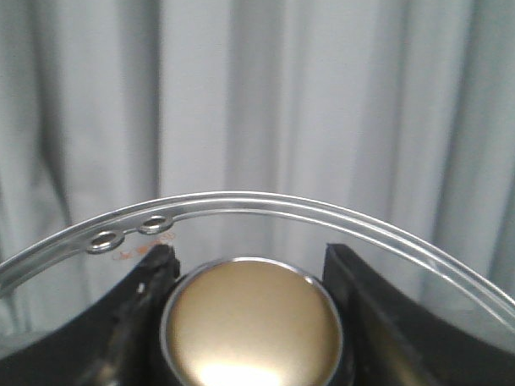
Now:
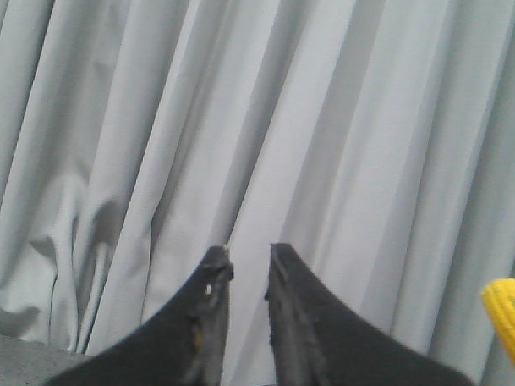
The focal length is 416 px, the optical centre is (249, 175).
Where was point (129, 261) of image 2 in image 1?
[29, 219]
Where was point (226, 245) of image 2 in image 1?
[159, 164]
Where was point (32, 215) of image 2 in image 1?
out of view
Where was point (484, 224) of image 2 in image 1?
[499, 52]
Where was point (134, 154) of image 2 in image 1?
out of view
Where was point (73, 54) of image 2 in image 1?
out of view
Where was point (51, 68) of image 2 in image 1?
out of view
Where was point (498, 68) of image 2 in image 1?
out of view
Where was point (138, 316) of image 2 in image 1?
[72, 273]
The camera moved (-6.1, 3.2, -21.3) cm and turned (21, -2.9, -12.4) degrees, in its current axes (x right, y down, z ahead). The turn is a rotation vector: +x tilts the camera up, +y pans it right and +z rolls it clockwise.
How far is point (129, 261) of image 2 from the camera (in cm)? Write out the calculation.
Match in image 1: (29, 219)
Lens distortion: small
With the camera's turn undone = (29, 219) rotated by (-21, 2.9, 12.4) degrees = (15, 330)
Parallax in x = 15 − 129 = -114 px
Pixels from centre = 15 − 249 = -234 px
Depth = (focal length × move right − pixels from centre × move ahead) / parallax = (416 × (-6.1) − (-234) × (-21.3)) / (-114) = (-2537.6 − 4984.2) / (-114) = -7521.8 / (-114) = 66.0 cm
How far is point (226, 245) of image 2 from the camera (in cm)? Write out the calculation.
Match in image 1: (159, 164)
Lens distortion: small
With the camera's turn undone = (159, 164) rotated by (-21, 2.9, 12.4) degrees = (164, 302)
Parallax in x = 164 − 226 = -62 px
Pixels from centre = 164 − 249 = -85 px
Depth = (focal length × move right − pixels from centre × move ahead) / parallax = (416 × (-6.1) − (-85) × (-21.3)) / (-62) = (-2537.6 − 1810.5) / (-62) = -4348.1 / (-62) = 70.1 cm
